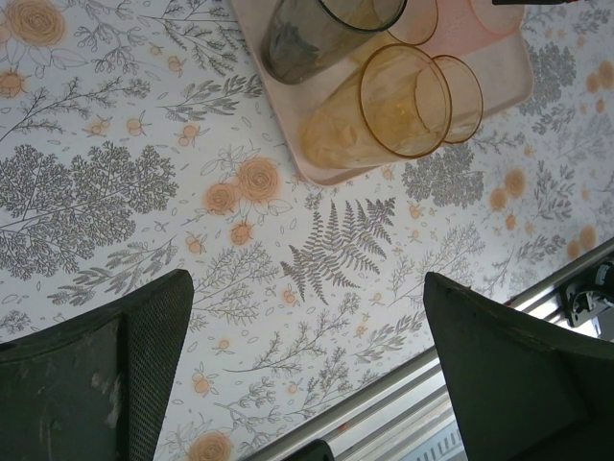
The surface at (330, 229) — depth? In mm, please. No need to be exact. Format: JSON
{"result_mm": 406}
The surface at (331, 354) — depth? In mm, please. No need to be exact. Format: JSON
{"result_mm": 407}
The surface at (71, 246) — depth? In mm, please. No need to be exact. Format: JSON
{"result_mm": 312}
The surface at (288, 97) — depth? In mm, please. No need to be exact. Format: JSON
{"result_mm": 382}
